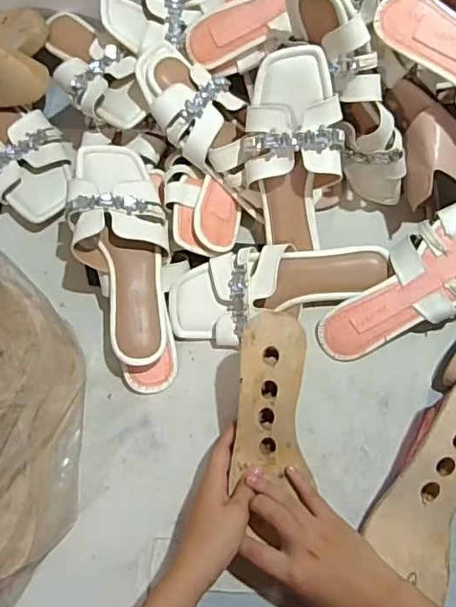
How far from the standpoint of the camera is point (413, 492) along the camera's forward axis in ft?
1.637

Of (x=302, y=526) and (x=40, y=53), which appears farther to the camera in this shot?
(x=40, y=53)

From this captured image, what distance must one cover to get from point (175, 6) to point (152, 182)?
8.55 inches

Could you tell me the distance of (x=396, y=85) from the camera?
555 millimetres

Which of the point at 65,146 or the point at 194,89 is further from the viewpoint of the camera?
the point at 65,146

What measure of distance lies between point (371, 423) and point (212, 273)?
0.753ft

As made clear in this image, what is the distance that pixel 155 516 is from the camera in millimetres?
539

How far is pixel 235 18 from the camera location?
57.2 centimetres

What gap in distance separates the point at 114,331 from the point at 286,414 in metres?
0.195

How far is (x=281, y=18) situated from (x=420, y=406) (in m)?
0.431

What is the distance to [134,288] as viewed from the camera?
1.885 ft

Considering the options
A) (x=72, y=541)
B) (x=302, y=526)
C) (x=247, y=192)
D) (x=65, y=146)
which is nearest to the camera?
(x=302, y=526)

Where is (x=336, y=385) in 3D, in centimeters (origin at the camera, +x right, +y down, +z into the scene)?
(11.6, 8.6, 57.0)

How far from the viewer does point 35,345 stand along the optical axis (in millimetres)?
472

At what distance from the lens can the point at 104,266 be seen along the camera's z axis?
0.574m

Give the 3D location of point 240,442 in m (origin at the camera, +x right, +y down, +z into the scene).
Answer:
(0.013, 0.129, 0.511)

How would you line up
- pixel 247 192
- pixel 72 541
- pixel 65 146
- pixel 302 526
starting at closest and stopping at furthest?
pixel 302 526
pixel 72 541
pixel 247 192
pixel 65 146

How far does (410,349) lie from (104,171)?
1.252ft

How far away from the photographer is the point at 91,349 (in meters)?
0.598

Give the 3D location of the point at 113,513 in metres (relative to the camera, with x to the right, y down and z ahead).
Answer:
(-0.110, 0.203, 0.540)

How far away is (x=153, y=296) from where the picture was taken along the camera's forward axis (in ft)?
1.888

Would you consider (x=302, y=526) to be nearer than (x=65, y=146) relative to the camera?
Yes

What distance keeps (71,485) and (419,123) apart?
50.7 centimetres
